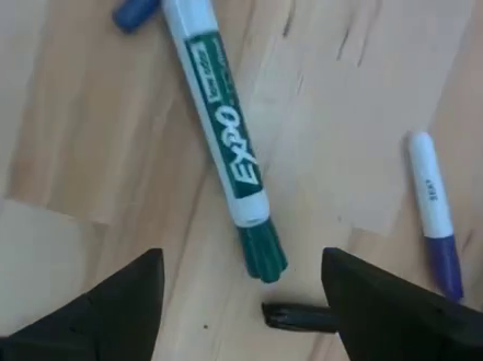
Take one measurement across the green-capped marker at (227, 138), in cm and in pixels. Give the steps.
Physical size ~ 1.6 cm
Edges: (208, 144), (247, 132)
Size in the image = sqrt((247 - 208)**2 + (144 - 132)**2) = 41 px
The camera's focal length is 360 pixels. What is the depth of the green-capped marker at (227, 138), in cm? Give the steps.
Depth = focal length * physical size / size in the image = 360 * 1.6 / 41 = 14.0 cm
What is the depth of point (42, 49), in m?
0.14
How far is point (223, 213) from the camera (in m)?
0.16
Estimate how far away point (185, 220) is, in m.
0.16
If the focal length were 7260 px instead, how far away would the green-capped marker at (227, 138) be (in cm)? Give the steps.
Depth = focal length * physical size / size in the image = 7260 * 1.6 / 41 = 283.3 cm
